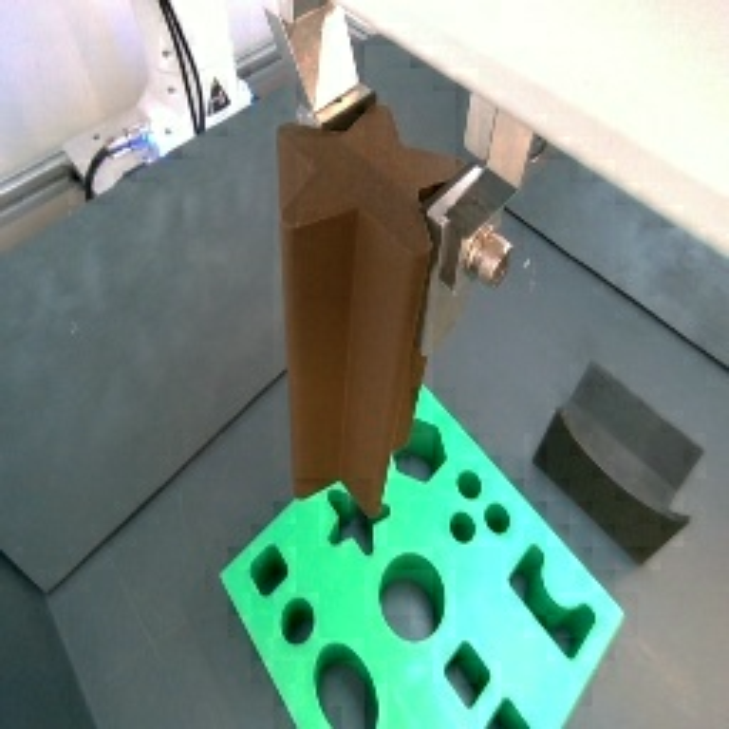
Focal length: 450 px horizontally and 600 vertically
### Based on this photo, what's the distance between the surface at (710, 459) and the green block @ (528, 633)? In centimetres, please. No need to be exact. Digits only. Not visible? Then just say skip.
29

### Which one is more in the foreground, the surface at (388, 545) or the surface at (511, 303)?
surface at (388, 545)

